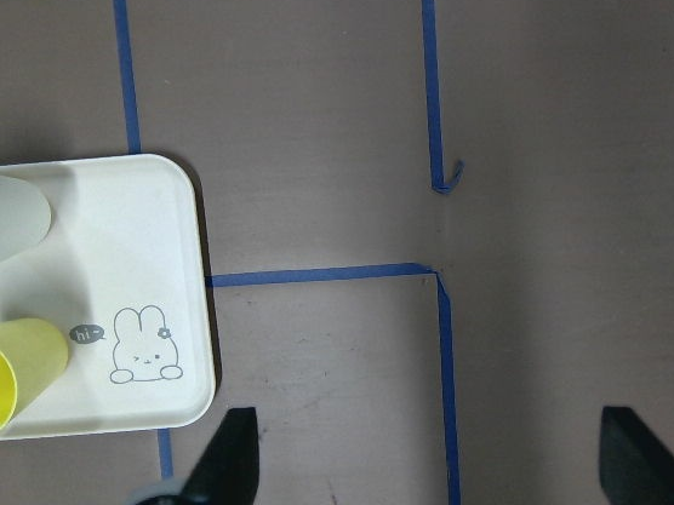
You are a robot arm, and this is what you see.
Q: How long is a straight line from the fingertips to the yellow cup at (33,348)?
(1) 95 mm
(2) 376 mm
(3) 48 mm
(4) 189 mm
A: 2
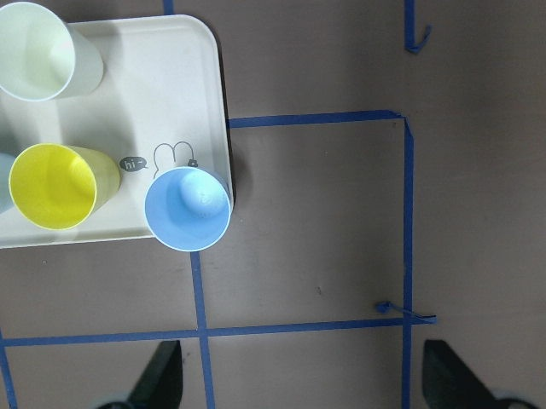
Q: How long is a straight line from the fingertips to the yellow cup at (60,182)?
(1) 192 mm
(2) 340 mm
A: 2
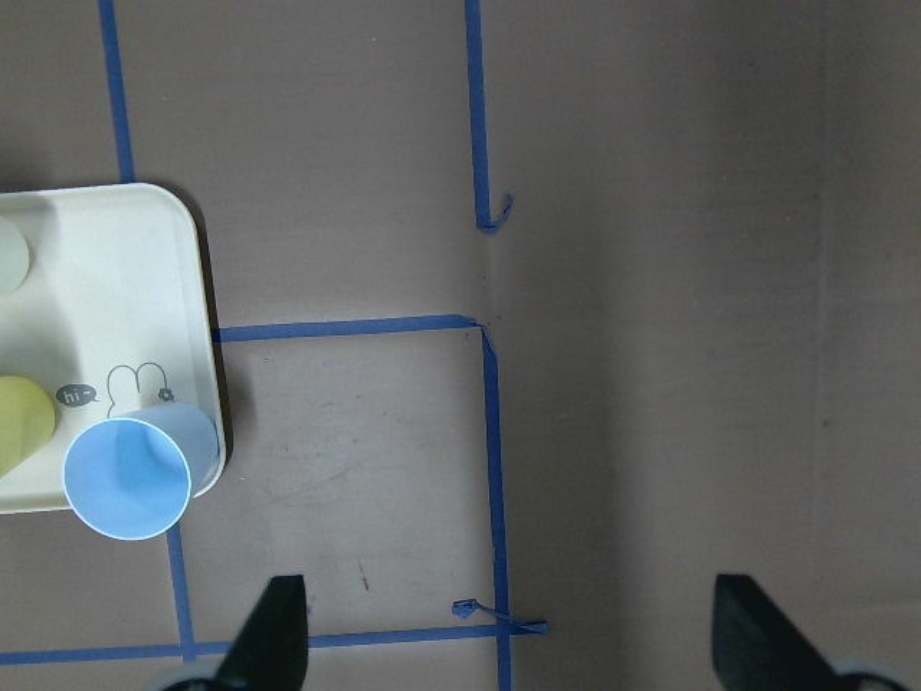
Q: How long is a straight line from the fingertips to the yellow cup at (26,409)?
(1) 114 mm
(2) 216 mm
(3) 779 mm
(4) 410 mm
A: 4
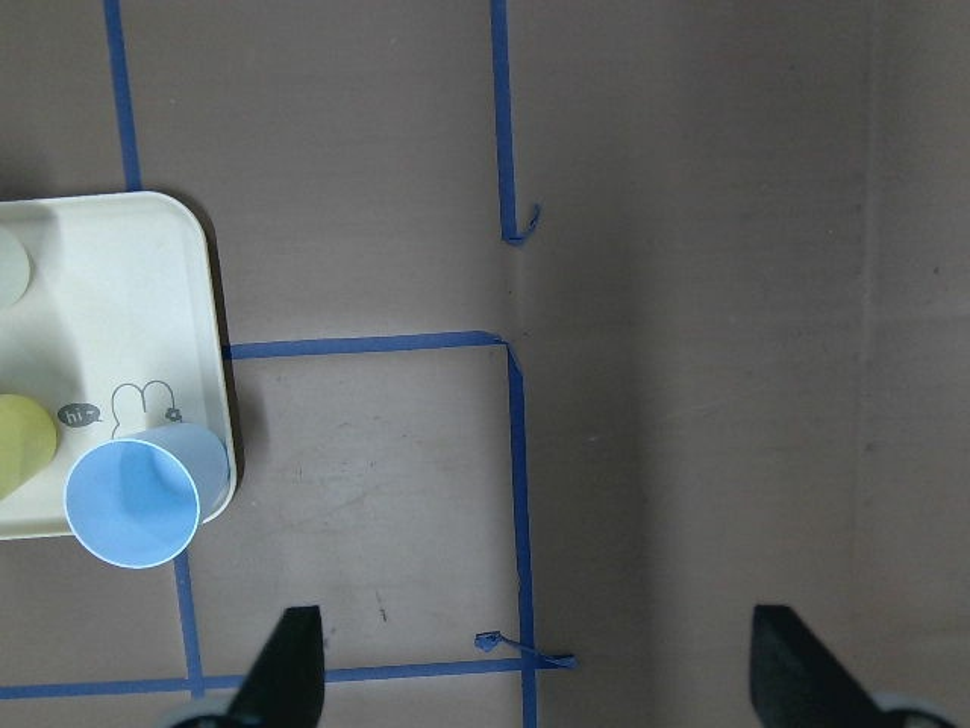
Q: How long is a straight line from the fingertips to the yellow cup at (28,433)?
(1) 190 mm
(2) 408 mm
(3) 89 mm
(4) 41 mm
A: 2
